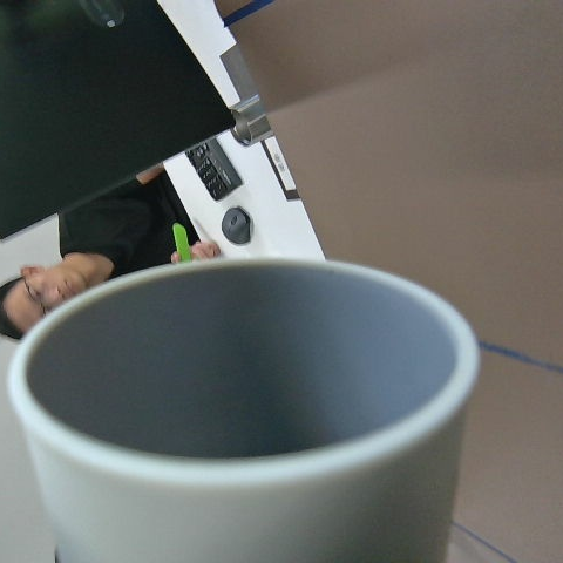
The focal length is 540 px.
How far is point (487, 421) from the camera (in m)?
0.64
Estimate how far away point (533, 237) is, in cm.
44.6
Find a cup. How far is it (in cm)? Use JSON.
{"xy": [258, 409], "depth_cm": 15.0}
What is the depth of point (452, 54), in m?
0.42
